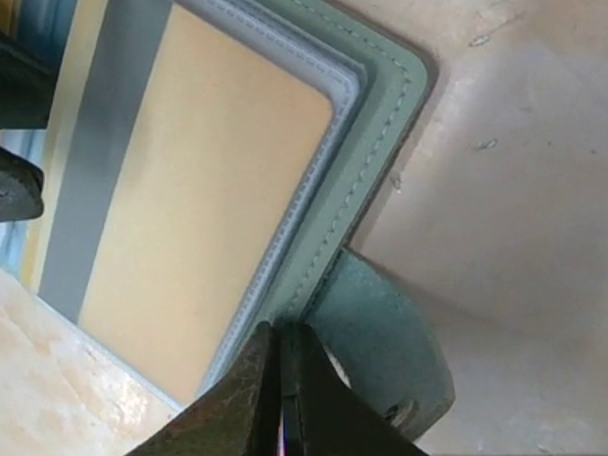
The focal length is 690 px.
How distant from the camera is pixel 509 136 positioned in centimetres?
11.6

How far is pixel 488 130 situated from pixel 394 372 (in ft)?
0.170

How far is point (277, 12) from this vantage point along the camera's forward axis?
124 millimetres

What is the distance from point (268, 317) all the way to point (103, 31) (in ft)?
0.216

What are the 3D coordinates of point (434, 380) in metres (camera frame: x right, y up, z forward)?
(0.026, -0.030, 0.137)

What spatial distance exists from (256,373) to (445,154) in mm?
50

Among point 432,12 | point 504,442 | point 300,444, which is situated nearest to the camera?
point 300,444

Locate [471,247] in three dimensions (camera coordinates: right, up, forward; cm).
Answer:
(3.1, -0.4, 12.7)

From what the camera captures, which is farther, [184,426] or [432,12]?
[432,12]

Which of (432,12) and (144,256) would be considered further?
(144,256)

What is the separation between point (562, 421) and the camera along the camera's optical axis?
0.132m

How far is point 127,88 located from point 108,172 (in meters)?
0.019

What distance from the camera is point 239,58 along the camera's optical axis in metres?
0.125

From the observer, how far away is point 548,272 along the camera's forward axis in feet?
0.402

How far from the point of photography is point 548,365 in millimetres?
129

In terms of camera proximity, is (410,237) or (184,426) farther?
(410,237)

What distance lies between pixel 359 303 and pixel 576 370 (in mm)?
42

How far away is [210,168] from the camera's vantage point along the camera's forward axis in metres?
0.135

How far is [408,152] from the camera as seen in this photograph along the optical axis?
125mm

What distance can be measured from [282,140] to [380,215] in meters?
0.023

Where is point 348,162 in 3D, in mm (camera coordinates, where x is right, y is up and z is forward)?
(8, 12, 127)

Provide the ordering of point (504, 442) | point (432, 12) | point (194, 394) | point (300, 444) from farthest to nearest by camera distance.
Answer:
point (194, 394) → point (504, 442) → point (432, 12) → point (300, 444)

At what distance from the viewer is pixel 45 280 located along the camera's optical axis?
0.550 feet
